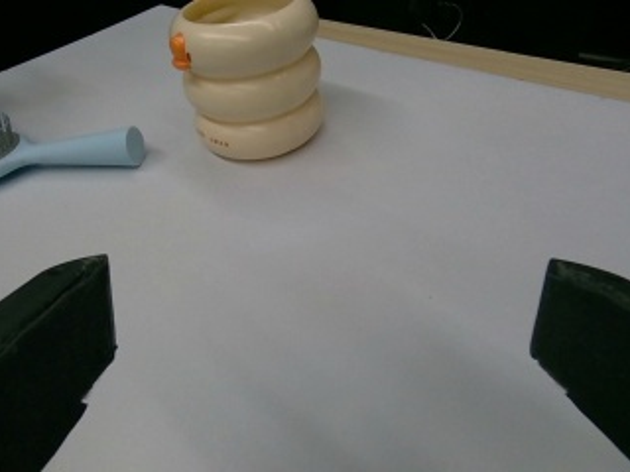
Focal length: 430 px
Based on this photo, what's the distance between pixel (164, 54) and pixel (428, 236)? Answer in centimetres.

40.4 centimetres

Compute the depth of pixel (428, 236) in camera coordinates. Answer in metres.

0.256 metres

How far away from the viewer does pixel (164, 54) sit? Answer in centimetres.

49.4 centimetres

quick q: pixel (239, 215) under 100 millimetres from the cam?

no

